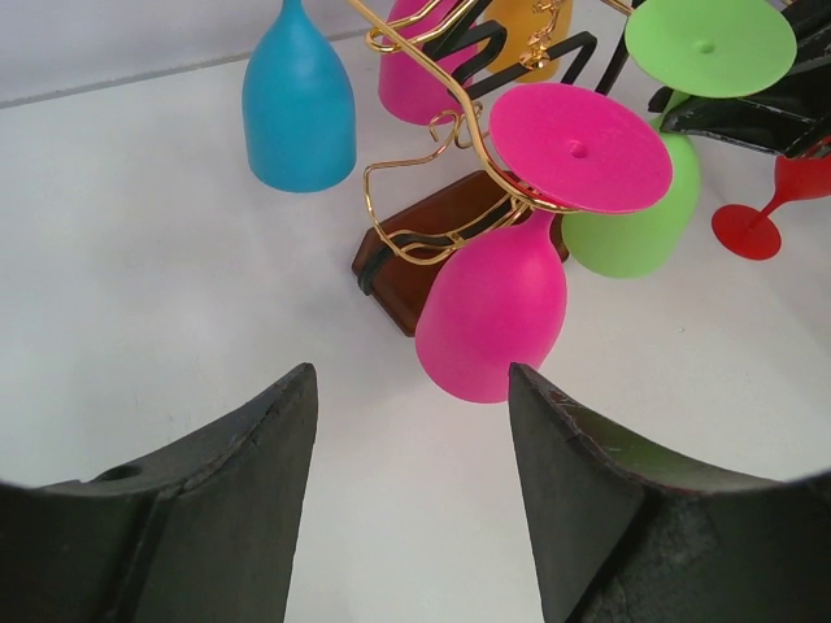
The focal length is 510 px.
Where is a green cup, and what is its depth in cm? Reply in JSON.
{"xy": [621, 245], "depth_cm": 33.9}
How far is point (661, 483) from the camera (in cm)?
6.4
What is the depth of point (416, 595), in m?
0.355
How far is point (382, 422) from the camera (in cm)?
41.4
